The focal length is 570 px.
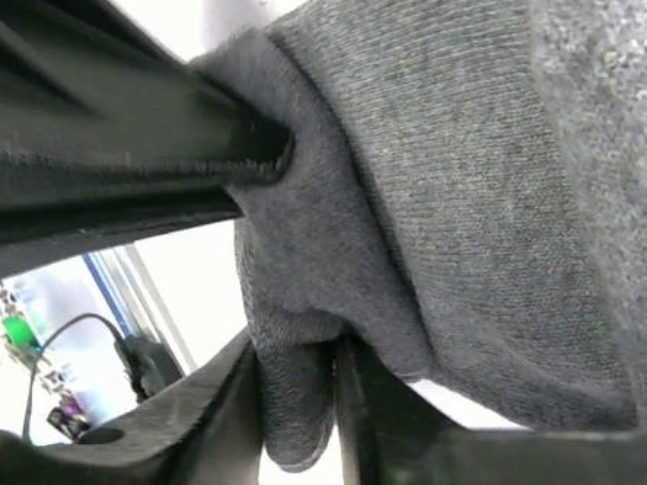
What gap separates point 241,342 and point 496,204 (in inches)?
2.40

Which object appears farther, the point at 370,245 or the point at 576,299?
the point at 370,245

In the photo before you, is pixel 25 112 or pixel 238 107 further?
pixel 238 107

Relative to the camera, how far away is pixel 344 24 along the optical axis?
0.331 feet

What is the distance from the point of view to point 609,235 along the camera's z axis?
83mm

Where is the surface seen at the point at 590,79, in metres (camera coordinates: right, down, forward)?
(0.035, -0.021, 0.076)

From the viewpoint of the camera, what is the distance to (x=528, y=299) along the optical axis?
0.10 meters

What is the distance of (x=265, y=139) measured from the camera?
0.357ft

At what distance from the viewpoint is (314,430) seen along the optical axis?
12.9 centimetres

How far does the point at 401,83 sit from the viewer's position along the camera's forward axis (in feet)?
0.32

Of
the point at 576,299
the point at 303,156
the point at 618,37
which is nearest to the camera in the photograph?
the point at 618,37

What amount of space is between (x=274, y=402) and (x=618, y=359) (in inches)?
2.73

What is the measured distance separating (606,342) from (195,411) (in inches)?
2.61

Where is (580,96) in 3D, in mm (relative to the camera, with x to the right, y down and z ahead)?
(35, -20, 78)

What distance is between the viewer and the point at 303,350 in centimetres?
12.3

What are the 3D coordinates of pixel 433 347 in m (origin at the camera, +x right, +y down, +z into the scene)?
(0.024, 0.023, 0.124)

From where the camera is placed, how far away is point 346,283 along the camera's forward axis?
0.387 feet

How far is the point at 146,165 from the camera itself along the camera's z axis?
9.0 cm

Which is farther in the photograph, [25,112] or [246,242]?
[246,242]

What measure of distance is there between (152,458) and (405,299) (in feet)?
0.23

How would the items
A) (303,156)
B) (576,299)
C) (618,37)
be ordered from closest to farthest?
(618,37)
(576,299)
(303,156)
